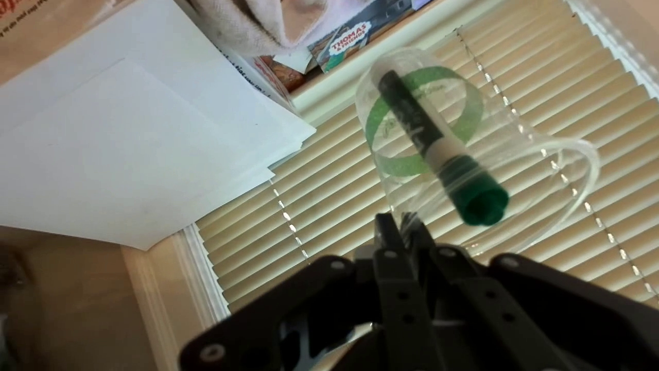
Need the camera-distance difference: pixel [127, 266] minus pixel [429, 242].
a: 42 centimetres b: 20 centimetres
a: 42 centimetres

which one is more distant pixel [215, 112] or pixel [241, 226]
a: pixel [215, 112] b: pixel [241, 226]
b: pixel [241, 226]

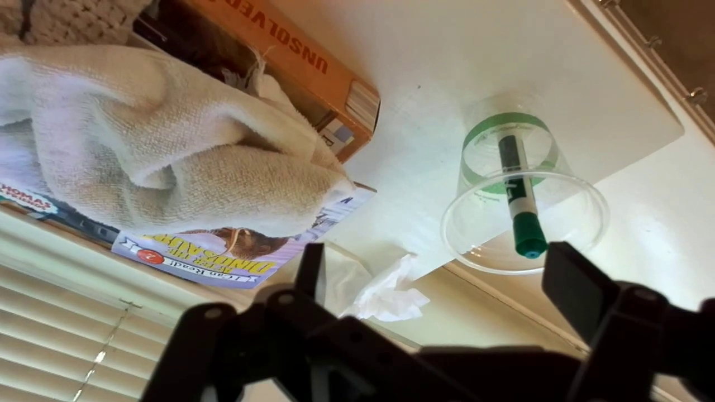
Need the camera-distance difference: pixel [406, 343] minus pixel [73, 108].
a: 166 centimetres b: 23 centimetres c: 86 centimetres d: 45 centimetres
d: 45 centimetres

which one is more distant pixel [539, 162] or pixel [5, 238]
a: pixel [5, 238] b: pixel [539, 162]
a: pixel [5, 238]

